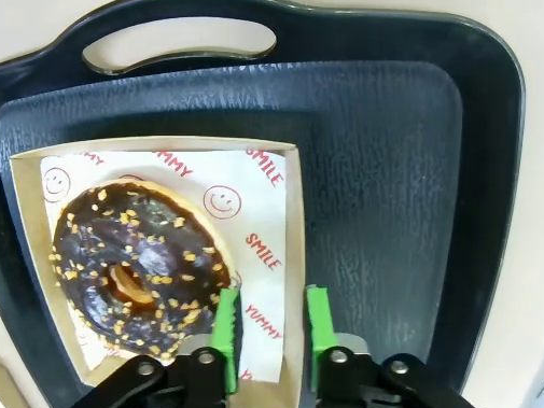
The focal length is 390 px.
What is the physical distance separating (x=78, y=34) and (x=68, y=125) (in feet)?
0.19

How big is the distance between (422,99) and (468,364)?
142mm

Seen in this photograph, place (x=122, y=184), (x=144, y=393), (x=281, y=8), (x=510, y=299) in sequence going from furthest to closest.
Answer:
(x=510, y=299) → (x=122, y=184) → (x=281, y=8) → (x=144, y=393)

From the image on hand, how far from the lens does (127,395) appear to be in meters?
0.08

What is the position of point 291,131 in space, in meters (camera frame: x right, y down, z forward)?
(0.009, -0.032, 0.169)

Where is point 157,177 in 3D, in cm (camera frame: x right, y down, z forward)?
(-4.6, -1.1, 15.4)

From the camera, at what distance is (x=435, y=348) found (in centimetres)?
20.5

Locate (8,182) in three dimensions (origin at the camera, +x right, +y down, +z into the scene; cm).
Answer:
(-15.4, -1.3, 19.3)

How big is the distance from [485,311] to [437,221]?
2.07 inches

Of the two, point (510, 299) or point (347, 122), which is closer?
point (347, 122)

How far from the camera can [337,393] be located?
89 mm

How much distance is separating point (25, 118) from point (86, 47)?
0.06m

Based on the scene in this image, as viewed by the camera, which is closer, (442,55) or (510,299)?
(442,55)

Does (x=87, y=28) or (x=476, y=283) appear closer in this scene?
(x=87, y=28)

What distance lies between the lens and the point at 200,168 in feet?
0.50

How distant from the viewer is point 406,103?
16.0cm

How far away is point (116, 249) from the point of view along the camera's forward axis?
152mm

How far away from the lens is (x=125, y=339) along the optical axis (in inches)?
6.57

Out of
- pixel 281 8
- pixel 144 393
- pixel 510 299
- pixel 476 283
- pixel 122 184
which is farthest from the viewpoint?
pixel 510 299

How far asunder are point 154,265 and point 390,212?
109 mm

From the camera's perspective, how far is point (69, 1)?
0.506ft

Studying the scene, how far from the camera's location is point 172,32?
0.503 ft

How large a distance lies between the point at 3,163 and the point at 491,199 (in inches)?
10.09
